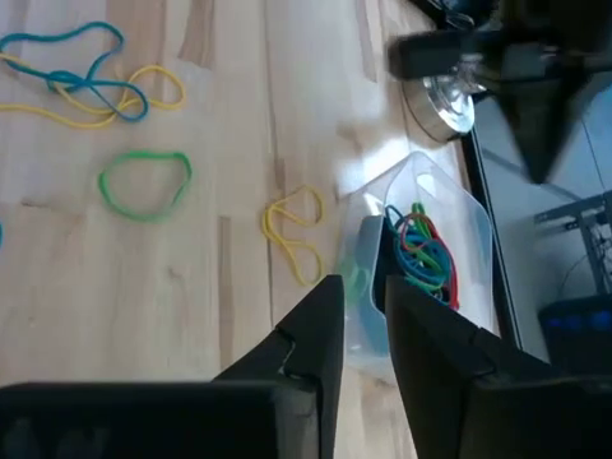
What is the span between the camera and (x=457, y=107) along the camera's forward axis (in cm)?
55.7

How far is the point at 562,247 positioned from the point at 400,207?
3226mm

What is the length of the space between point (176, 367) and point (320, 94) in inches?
11.85

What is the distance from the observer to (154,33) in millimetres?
330

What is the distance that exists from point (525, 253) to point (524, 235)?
5.40 inches

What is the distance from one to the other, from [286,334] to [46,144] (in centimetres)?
25.2

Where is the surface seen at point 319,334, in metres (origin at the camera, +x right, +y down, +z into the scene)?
(0.002, 0.018, 0.072)

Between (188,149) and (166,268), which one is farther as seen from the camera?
(188,149)

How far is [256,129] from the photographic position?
1.212 feet

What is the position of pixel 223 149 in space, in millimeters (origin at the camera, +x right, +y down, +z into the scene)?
(-66, -65, 341)

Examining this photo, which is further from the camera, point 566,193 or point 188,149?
point 566,193

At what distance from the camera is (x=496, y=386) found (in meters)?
0.06

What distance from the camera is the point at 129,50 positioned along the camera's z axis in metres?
0.31

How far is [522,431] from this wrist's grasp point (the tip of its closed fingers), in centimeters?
6.1

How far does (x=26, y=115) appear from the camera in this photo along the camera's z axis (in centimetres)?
25.8

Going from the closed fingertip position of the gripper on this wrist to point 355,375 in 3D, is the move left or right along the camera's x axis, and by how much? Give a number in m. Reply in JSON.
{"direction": "right", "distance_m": 0.025}

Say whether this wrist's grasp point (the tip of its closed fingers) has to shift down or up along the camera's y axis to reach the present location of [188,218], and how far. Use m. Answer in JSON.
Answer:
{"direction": "up", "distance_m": 0.026}

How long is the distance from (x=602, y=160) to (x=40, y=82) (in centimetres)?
485.4

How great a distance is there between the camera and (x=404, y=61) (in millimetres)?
208

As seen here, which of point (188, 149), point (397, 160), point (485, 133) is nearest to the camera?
point (188, 149)

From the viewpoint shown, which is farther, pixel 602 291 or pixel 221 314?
pixel 602 291

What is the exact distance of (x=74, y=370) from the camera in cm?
23.7

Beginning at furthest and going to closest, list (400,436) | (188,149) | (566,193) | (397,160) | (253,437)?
(566,193), (397,160), (400,436), (188,149), (253,437)

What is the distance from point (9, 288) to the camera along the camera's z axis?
230 millimetres

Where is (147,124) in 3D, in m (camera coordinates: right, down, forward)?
(-0.113, -0.076, 0.306)

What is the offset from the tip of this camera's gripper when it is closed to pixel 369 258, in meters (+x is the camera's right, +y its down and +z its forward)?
(0.038, 0.007, 0.255)

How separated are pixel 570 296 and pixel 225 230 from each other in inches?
129.80
